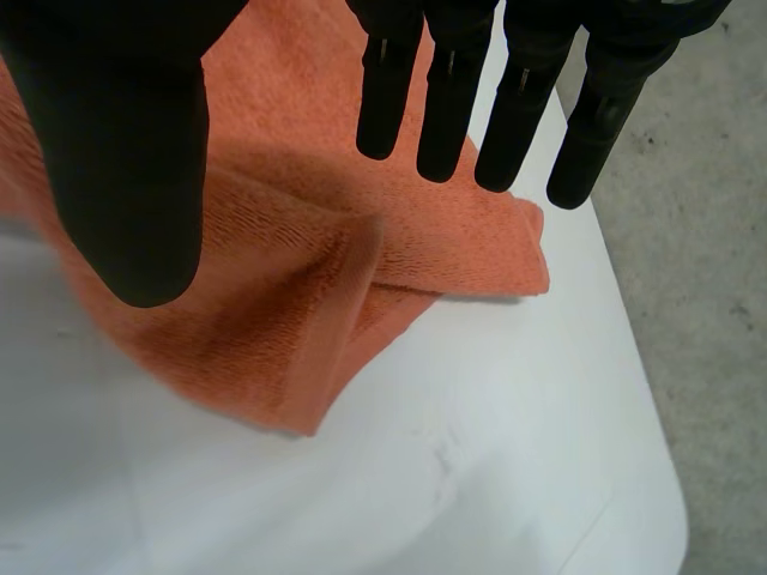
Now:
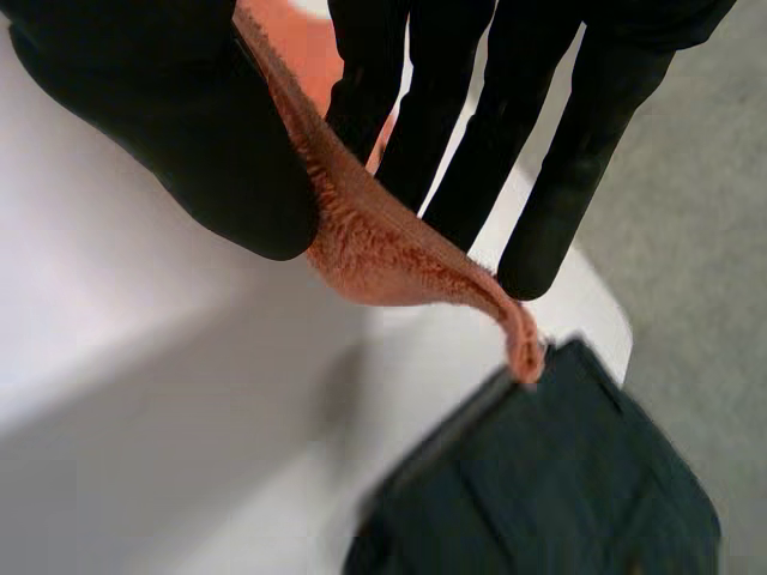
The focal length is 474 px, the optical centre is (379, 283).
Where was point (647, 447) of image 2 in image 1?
out of view
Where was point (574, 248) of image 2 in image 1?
[652, 408]
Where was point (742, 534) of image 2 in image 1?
out of view
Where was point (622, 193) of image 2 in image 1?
[739, 371]
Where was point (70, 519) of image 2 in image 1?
out of view
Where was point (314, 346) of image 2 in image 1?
out of view
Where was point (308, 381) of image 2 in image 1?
out of view
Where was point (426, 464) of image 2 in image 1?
out of view
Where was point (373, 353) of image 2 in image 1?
out of view
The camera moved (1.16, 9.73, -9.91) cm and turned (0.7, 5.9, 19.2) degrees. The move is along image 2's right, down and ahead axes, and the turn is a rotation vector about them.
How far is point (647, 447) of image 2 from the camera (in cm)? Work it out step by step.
Same point in image 1: out of view, so can't triangulate
Depth by eye ~ 29.5 cm
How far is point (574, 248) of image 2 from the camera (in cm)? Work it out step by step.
Same point in image 1: (652, 408)
Lens distortion: small
Corrected for the turn = (652, 408) rotated by (-0.7, -5.9, -19.2) degrees = (617, 323)
Disparity in y = 323 - 248 = 75 px
Pixels from centre = 323 - 283 = 40 px
Depth = (focal length * move down - pixels from centre * move ahead) / disparity = (474 * 9.73 - 40 * (-9.91)) / 75 = (4612.02 - (-396.4)) / 75 = 5008.42 / 75 = 66.8 cm
